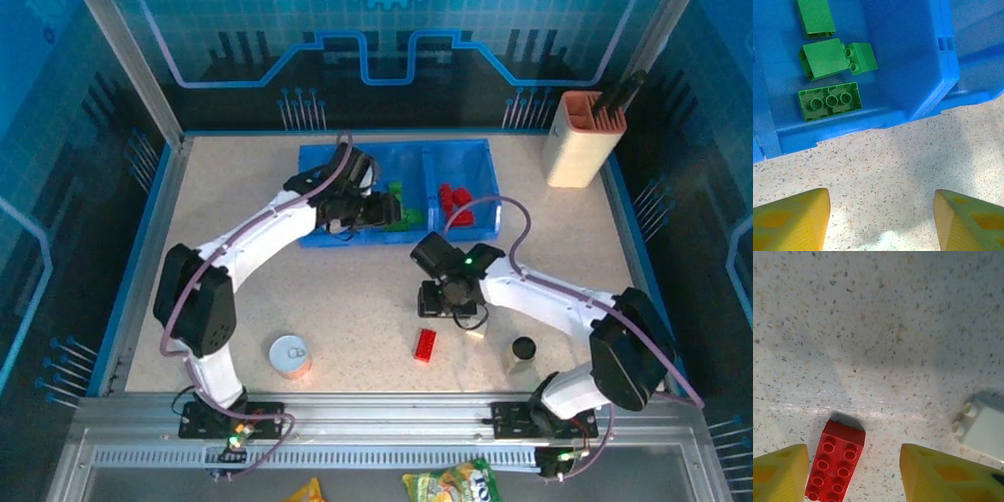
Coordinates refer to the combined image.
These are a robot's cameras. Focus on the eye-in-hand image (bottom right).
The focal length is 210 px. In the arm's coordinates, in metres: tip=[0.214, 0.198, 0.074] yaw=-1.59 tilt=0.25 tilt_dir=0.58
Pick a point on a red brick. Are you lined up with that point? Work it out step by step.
Red brick: at (837, 465)
Spot straight below the gripper: (865, 402)
Error right in the picture ~ -0.019 m
Error up in the picture ~ -0.043 m
Picture right, in the arm's axes = (cos(yaw), sin(yaw)) = (cos(-1.59), sin(-1.59)) = (-0.019, -1.000)
Picture up, in the arm's axes = (-sin(yaw), cos(yaw)) = (1.000, -0.019)
Move = error right * picture right + error up * picture up = -0.019 * (-0.019, -1.000) + (-0.043) * (1.000, -0.019) = (-0.043, 0.020) m
Goal = tip + move = (0.214, 0.198) + (-0.043, 0.020) = (0.171, 0.218) m
Length of the move = sqrt((-0.043)**2 + 0.020**2) = 0.047 m
Lined up (within 0.02 m)? 0.047 >= 0.02, so no
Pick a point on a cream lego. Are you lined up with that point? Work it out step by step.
Cream lego: at (991, 431)
Spot straight below the gripper: (865, 402)
Error right in the picture ~ 0.083 m
Error up in the picture ~ -0.010 m
Picture right, in the arm's axes = (cos(yaw), sin(yaw)) = (cos(-1.59), sin(-1.59)) = (-0.019, -1.000)
Picture up, in the arm's axes = (-sin(yaw), cos(yaw)) = (1.000, -0.019)
Move = error right * picture right + error up * picture up = 0.083 * (-0.019, -1.000) + (-0.010) * (1.000, -0.019) = (-0.012, -0.083) m
Goal = tip + move = (0.214, 0.198) + (-0.012, -0.083) = (0.202, 0.115) m
Length of the move = sqrt((-0.012)**2 + (-0.083)**2) = 0.084 m
Lined up (within 0.02 m)? 0.084 >= 0.02, so no
